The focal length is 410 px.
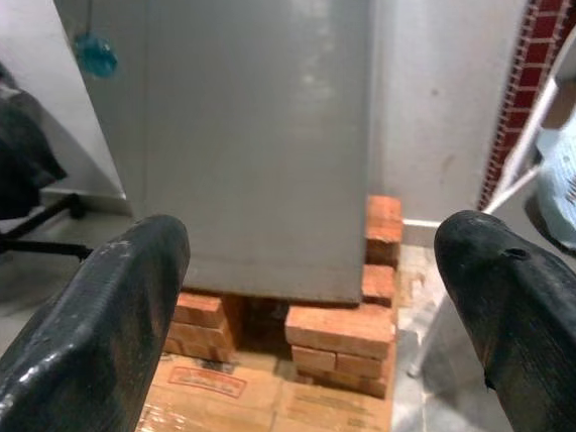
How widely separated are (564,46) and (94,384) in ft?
3.076

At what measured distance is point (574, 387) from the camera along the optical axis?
0.060 meters

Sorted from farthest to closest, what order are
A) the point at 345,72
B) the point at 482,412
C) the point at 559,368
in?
the point at 482,412 > the point at 345,72 > the point at 559,368

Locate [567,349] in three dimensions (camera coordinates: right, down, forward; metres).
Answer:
(0.041, 0.019, 0.060)

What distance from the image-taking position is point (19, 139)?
1.004m

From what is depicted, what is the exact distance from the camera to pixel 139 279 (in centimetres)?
7.3

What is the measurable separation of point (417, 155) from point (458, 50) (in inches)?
10.41

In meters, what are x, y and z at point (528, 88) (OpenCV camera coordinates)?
(0.524, -0.278, 0.898)

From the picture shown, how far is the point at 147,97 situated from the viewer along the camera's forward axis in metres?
0.633

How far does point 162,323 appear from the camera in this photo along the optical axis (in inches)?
3.38

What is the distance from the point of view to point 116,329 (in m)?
0.065

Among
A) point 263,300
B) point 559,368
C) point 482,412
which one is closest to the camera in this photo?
point 559,368

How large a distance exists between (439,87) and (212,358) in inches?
32.33

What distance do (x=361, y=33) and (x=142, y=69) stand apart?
31.8 cm

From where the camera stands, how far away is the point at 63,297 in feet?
0.213

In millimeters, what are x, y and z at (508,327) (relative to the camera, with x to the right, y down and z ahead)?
(39, 20, 73)

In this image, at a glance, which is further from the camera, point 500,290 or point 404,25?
point 404,25

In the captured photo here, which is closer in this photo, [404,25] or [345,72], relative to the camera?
[345,72]

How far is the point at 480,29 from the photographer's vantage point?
0.879 m

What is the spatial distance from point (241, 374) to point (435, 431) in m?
0.421

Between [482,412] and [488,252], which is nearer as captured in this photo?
[488,252]

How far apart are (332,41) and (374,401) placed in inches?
27.95

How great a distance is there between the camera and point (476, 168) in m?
1.051
